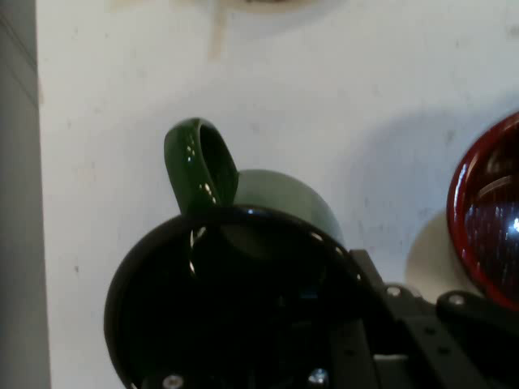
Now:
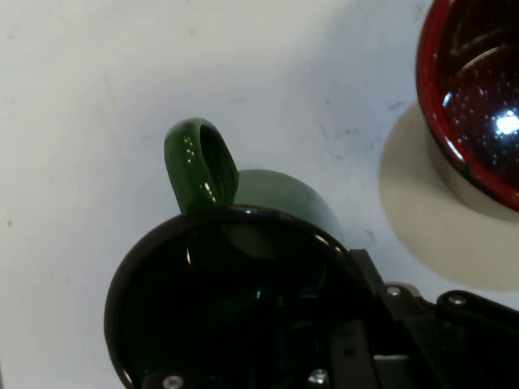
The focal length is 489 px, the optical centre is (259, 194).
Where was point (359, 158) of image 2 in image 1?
[389, 252]
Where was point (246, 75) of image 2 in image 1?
[298, 166]
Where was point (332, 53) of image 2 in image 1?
[373, 158]
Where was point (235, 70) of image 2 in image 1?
[289, 160]
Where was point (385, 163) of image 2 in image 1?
[411, 259]
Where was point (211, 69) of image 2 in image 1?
[268, 156]
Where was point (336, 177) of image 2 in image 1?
hidden
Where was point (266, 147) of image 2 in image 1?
hidden
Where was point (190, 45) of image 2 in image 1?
[253, 134]
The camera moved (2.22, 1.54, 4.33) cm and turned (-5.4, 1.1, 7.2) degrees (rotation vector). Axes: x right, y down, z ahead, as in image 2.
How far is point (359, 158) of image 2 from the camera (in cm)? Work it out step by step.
Same point in image 1: (389, 252)
Lens distortion: small
Corrected for the turn = (389, 252) rotated by (5.4, -1.1, -7.2) degrees = (382, 190)
Parallax in y = 190 - 158 = 32 px
Pixels from centre = 190 - 194 = -4 px
Depth = (focal length * move down - pixels from centre * move ahead) / parallax = (489 * 1.54 - (-4) * 4.33) / 32 = (753.06 - (-17.32)) / 32 = 770.38 / 32 = 24.1 cm
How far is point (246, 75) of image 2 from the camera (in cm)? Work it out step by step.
Same point in image 1: (298, 166)
Lens distortion: small
Corrected for the turn = (298, 166) rotated by (5.4, -1.1, -7.2) degrees = (282, 115)
Parallax in y = 115 - 75 = 40 px
Pixels from centre = 115 - 194 = -79 px
Depth = (focal length * move down - pixels from centre * move ahead) / parallax = (489 * 1.54 - (-79) * 4.33) / 40 = (753.06 - (-342.07)) / 40 = 1095.13 / 40 = 27.4 cm
